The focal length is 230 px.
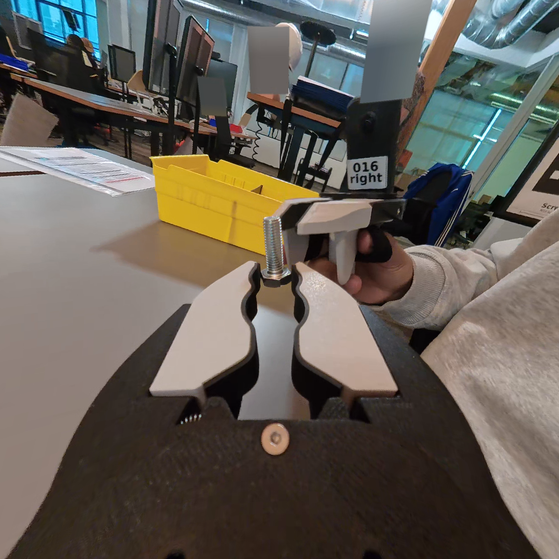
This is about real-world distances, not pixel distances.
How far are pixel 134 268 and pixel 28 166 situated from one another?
41.6 cm

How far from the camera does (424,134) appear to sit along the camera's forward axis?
4860mm

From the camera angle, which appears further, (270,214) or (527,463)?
(270,214)

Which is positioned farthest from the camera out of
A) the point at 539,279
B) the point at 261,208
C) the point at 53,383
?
the point at 261,208

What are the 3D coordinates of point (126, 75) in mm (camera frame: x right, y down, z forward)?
(-1761, -2355, 2704)

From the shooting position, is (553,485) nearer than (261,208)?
Yes

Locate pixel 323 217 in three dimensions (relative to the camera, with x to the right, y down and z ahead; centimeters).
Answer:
(2.5, -3.6, 13.4)

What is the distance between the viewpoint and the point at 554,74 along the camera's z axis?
253.2 cm

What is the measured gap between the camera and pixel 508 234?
8.022ft

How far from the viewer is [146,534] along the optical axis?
0.04 meters

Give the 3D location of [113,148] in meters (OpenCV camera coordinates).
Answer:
(-2.573, -2.033, 3.627)

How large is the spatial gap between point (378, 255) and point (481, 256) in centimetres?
26.9

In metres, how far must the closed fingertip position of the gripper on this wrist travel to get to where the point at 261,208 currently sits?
0.25

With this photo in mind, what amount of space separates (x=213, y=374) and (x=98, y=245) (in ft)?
1.12

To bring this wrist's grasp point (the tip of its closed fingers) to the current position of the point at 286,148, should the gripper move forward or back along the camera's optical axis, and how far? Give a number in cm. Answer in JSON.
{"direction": "forward", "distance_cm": 163.8}

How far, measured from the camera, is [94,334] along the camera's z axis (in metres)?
0.21

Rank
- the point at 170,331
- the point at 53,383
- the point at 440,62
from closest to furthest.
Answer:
the point at 170,331 → the point at 53,383 → the point at 440,62

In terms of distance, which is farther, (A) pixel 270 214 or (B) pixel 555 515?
(A) pixel 270 214

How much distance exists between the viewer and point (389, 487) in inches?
1.70

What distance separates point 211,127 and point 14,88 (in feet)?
8.06

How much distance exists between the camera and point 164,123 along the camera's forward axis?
2.44 m

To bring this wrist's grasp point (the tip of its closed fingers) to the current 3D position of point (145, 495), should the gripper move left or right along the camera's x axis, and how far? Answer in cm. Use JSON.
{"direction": "left", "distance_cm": 2.3}

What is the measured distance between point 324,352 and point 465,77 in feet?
20.24

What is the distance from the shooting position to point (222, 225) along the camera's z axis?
40.4 cm

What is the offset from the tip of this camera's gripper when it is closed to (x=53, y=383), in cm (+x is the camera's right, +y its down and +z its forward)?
(-15.8, 8.3, 2.2)

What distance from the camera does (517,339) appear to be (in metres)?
0.19
